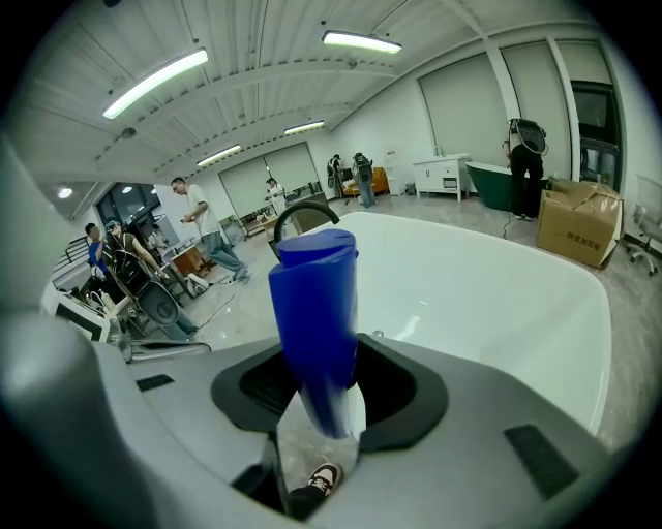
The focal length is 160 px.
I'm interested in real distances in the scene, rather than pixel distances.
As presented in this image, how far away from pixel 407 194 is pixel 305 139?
4.117m

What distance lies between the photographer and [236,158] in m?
4.218

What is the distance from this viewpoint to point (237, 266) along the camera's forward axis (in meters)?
2.067

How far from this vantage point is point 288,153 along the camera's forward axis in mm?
4773

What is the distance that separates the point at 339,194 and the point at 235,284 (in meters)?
4.751

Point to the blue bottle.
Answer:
[314,310]

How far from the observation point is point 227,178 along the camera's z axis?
4.377m

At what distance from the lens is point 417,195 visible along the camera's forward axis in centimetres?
303.3

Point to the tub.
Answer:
(495, 301)

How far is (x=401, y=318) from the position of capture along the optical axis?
0.823 meters

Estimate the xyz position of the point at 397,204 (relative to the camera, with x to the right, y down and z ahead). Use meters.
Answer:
(1.398, -1.227, 3.060)

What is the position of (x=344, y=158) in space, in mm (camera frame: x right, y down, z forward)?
(481, -3825, 5149)

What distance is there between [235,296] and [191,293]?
1.361 meters

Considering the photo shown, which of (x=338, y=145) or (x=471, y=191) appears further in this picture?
(x=338, y=145)

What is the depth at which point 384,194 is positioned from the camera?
4110mm

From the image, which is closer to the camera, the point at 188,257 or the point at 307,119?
the point at 188,257

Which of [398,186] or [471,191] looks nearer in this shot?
[471,191]

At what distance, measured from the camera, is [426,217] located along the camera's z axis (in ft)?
6.807

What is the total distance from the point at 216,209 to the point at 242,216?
95.8cm
